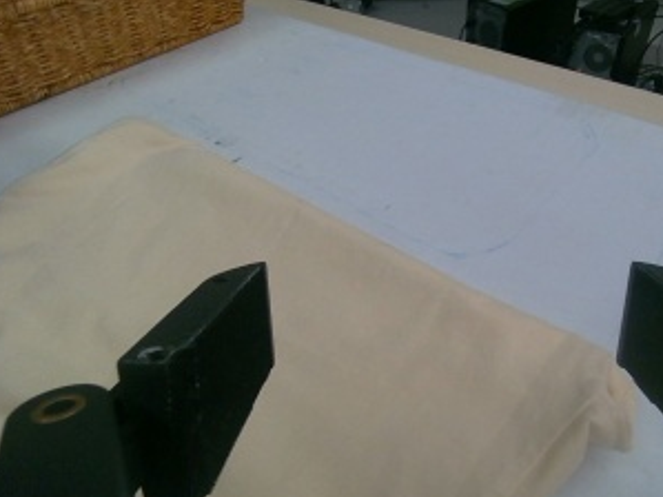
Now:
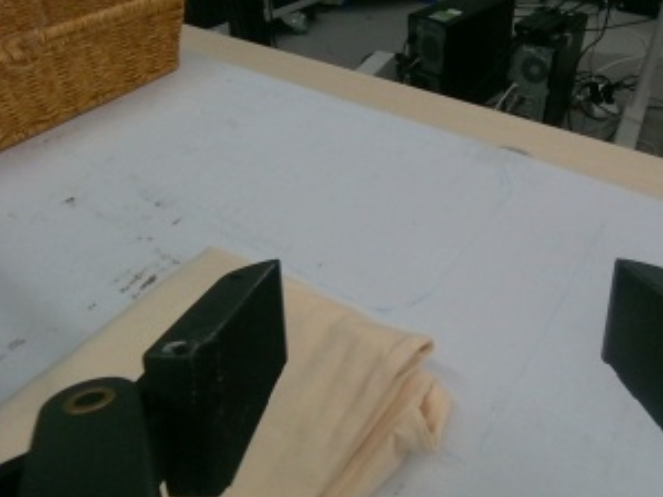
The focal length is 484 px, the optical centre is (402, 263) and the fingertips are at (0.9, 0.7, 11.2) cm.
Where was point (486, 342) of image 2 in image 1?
[574, 295]
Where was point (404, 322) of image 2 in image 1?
[480, 272]
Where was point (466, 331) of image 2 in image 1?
[551, 282]
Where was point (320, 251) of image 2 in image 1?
[387, 193]
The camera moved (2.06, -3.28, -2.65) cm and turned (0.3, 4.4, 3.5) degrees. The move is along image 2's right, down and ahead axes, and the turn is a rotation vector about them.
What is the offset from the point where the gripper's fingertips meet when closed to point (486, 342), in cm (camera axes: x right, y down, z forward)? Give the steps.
In image 1: (574, 295)
Lens distortion: small
Without the rotation = (574, 295) rotated by (-0.3, -4.4, -3.5) degrees = (535, 288)
Parallax in y = 288 - 342 = -54 px
Pixels from centre = 288 - 263 = 25 px
Depth = (focal length * move down - pixels from centre * move ahead) / parallax = (484 * (-3.28) - 25 * (-2.65)) / (-54) = (-1587.52 - (-66.25)) / (-54) = -1521.27 / (-54) = 28.2 cm
Right of the camera = (x - centre x) * depth / focal length = (486 - 402) * 28.2 / 484 = 4.9 cm
Down from the camera = (y - centre y) * depth / focal length = (342 - 263) * 28.2 / 484 = 4.6 cm
From the fingertips = (right, down, depth) - fingertips = (4.9, 4.6, 28.2) - (0.9, 0.7, 11.2) = (4.0, 3.9, 17.0) cm
If I closed now, would that point be between the fingertips? no
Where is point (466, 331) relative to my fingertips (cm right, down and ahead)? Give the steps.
In image 1: (551, 282)
Lens distortion: small
Without the rotation = (551, 282) rotated by (-0.3, -4.4, -3.5) degrees = (512, 276)
Parallax in y = 276 - 331 = -55 px
Pixels from centre = 276 - 263 = 13 px
Depth = (focal length * move down - pixels from centre * move ahead) / parallax = (484 * (-3.28) - 13 * (-2.65)) / (-55) = (-1587.52 - (-34.45)) / (-55) = -1553.07 / (-55) = 28.2 cm
Right of the camera = (x - centre x) * depth / focal length = (466 - 402) * 28.2 / 484 = 3.7 cm
Down from the camera = (y - centre y) * depth / focal length = (331 - 263) * 28.2 / 484 = 4.0 cm
From the fingertips = (right, down, depth) - fingertips = (3.7, 4.0, 28.2) - (0.9, 0.7, 11.2) = (2.8, 3.3, 17.0) cm
If I closed now, would that point be between the fingertips? no
